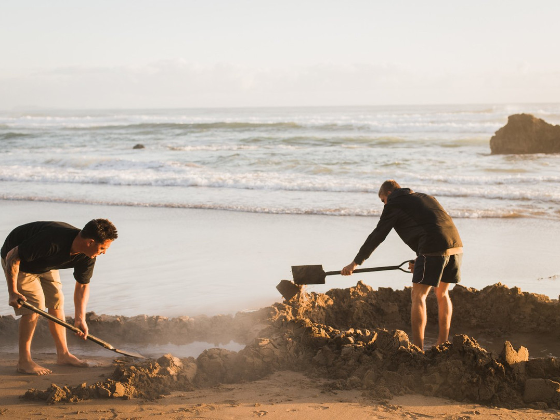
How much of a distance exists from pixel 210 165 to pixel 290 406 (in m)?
15.0

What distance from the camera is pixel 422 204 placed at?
4.56m

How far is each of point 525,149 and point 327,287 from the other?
15856 millimetres

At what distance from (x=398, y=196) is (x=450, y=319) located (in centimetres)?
127

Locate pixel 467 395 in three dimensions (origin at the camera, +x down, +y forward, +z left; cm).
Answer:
(130, 381, -132)

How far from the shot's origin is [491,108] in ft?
182

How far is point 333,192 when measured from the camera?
40.6ft

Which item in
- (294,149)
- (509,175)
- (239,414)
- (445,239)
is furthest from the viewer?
(294,149)

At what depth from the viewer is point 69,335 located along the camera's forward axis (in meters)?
5.14

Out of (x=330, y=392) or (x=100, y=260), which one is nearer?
(x=330, y=392)

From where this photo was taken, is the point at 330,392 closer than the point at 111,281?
Yes

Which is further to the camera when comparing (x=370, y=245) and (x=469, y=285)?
(x=469, y=285)

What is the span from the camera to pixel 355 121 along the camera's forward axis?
3547cm

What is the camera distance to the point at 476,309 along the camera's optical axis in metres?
5.37

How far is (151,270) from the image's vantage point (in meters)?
6.87

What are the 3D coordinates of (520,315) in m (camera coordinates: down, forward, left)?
(1.02, 5.21, -2.31)

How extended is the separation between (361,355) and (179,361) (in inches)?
55.0

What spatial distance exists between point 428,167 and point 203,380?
13699 millimetres

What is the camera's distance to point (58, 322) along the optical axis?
4.05 m

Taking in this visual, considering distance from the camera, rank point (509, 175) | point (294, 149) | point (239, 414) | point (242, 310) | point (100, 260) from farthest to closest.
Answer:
point (294, 149)
point (509, 175)
point (100, 260)
point (242, 310)
point (239, 414)

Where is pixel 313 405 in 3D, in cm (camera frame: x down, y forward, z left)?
(132, 368, -23)

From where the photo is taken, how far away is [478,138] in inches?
1022

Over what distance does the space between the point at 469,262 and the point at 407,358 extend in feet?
10.9
